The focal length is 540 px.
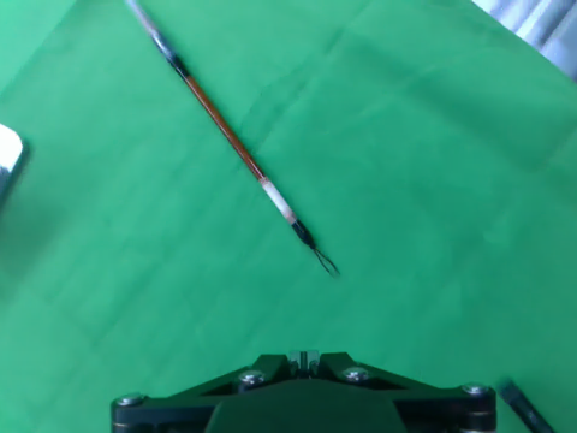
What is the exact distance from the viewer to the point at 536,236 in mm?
413

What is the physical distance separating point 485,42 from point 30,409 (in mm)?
453

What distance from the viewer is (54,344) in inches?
17.11

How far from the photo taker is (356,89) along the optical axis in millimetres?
422

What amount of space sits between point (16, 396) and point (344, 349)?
25.8cm

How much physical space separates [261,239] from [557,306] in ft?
0.769

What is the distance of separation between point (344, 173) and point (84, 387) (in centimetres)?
26.2

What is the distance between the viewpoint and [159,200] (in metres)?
0.431

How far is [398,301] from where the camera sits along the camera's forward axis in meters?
0.420

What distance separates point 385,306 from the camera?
0.420 meters

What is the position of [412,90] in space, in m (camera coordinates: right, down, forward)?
(0.097, -0.098, 0.419)

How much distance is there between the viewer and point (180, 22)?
16.87 inches

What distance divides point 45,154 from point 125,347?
0.534 ft

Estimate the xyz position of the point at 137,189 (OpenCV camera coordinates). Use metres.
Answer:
(-0.118, -0.021, 0.432)

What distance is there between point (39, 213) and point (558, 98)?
0.412 metres

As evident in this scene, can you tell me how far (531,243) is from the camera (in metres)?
0.413

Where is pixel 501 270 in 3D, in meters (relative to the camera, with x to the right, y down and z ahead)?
(0.165, 0.041, 0.415)

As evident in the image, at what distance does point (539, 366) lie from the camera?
413 mm
